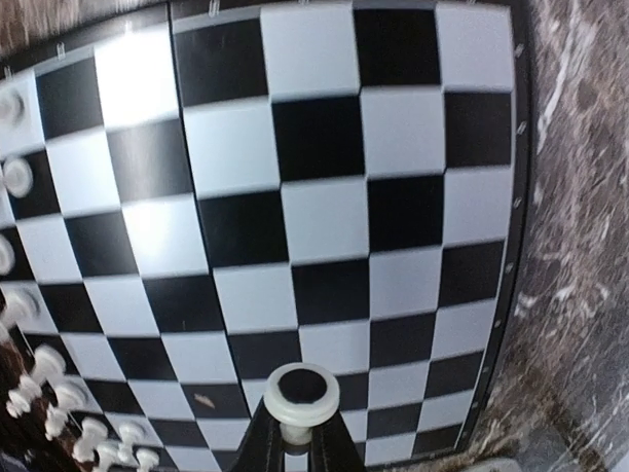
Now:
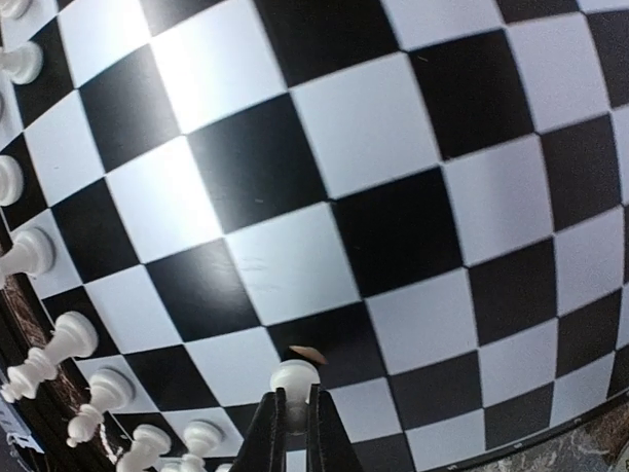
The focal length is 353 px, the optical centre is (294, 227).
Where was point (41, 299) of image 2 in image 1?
[24, 335]
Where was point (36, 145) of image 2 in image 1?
[27, 238]
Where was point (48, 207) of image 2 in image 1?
[36, 281]
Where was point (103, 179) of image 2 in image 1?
[83, 284]
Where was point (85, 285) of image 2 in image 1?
[61, 334]
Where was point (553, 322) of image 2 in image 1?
[364, 411]
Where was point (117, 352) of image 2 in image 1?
[78, 374]
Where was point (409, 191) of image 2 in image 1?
[275, 336]
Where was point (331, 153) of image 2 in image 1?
[231, 309]
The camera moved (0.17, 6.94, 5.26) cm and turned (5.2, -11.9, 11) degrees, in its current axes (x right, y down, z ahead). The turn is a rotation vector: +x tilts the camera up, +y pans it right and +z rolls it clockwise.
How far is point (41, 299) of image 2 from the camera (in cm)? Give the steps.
In image 1: (24, 335)
Lens distortion: too large to triangulate
Depth: about 12.1 cm
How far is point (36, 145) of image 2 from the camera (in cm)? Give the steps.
In image 1: (27, 238)
Lens distortion: too large to triangulate
Depth: about 10.2 cm
